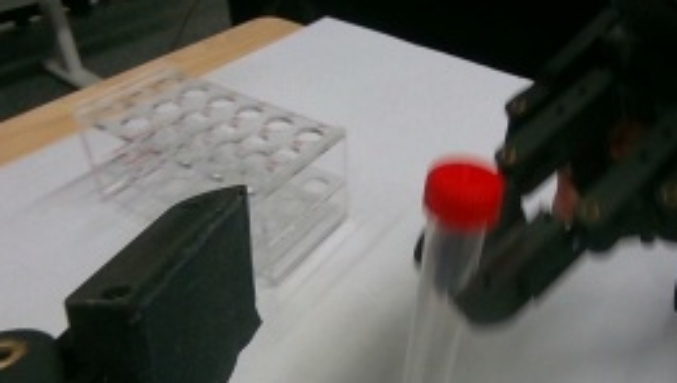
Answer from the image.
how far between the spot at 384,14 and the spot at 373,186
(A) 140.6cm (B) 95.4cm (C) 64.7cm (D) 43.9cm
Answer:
B
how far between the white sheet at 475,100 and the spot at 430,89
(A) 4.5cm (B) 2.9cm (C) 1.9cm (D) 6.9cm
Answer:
A
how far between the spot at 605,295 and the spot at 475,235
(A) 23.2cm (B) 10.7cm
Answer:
A
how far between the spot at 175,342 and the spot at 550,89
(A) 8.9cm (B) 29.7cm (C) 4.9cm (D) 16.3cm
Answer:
D
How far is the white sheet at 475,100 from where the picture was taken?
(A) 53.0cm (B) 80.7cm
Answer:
A
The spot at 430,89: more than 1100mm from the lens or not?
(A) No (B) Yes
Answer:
A
